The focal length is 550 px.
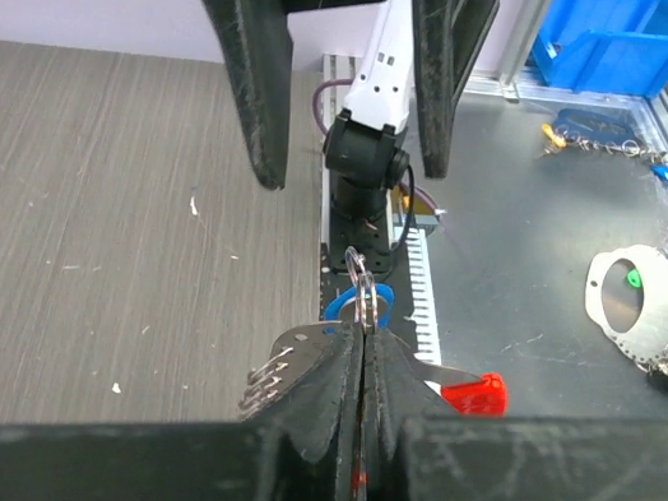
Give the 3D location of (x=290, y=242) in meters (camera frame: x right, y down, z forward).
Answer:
(-0.050, -0.009, 0.653)

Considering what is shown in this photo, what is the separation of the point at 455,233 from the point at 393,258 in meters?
0.097

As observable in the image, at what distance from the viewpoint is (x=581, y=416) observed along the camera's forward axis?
55.2 cm

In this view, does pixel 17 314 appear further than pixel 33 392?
Yes

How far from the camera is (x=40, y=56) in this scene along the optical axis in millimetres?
805

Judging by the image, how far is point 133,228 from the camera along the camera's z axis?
2.107 ft

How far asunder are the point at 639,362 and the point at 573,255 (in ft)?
0.504

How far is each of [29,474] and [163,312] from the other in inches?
22.56

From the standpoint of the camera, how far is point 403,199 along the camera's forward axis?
708 mm

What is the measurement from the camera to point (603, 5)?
92.4cm

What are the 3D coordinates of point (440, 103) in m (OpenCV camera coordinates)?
(0.028, -0.038, 0.142)

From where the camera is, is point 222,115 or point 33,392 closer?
point 33,392

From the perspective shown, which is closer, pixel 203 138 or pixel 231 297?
pixel 231 297

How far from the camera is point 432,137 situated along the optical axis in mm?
145

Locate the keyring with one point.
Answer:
[361, 290]

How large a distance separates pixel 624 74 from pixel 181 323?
2.569 feet

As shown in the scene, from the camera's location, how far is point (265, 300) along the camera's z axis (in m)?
0.603

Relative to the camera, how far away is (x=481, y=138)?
2.625 ft
